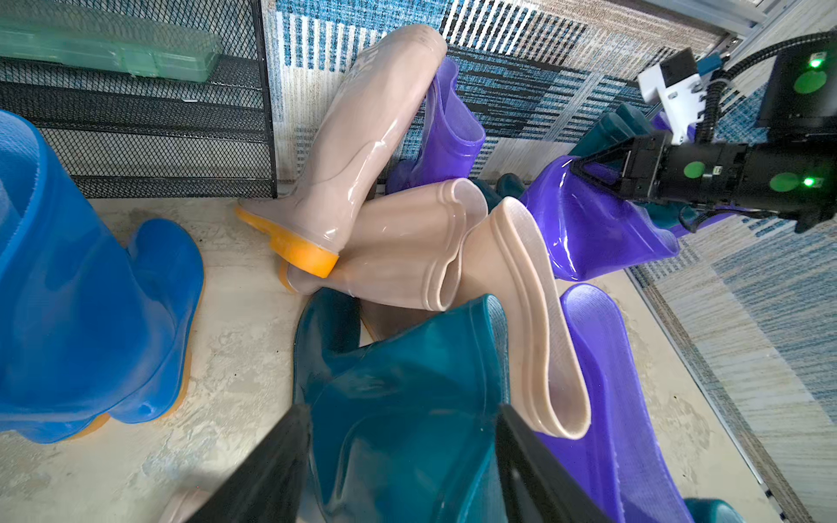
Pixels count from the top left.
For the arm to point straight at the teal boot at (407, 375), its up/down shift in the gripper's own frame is 11cm down.
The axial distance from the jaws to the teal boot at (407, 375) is 12cm.
